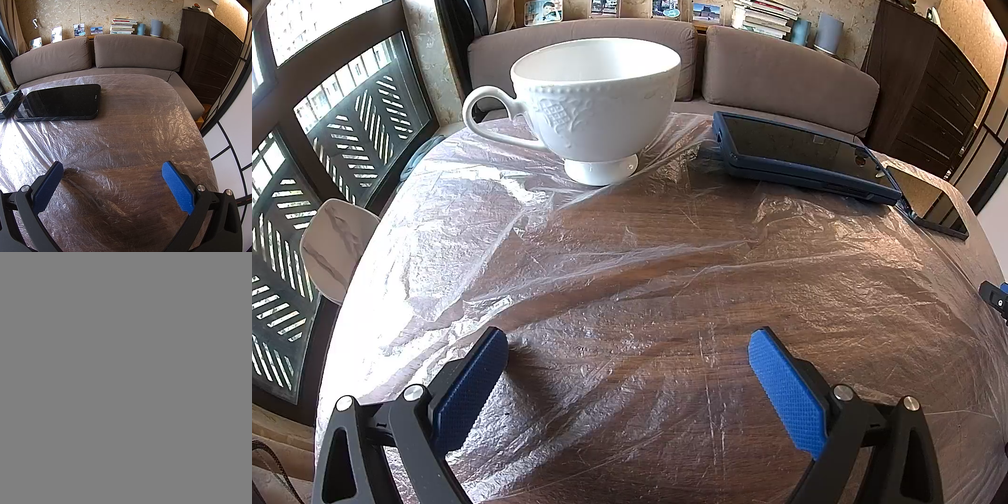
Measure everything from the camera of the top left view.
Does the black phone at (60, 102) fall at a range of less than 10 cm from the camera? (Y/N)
N
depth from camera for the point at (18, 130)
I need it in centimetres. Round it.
13 cm
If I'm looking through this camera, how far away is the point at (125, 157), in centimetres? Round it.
13 cm
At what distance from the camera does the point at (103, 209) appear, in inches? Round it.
4 in
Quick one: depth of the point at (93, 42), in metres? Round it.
0.89 m
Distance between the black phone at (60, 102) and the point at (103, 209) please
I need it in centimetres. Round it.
16 cm
